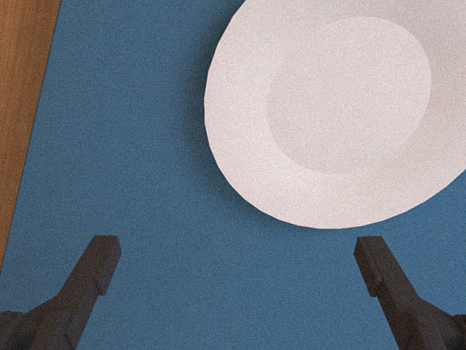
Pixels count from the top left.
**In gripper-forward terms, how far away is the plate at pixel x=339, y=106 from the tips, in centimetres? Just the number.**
11.9

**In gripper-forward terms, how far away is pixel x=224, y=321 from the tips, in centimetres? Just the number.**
12.0

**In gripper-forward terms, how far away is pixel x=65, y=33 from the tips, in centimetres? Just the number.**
12.0

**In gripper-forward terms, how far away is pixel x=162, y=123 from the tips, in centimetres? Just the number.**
12.0

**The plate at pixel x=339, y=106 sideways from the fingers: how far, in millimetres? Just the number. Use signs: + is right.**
71

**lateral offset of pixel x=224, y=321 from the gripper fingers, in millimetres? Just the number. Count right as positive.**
-12

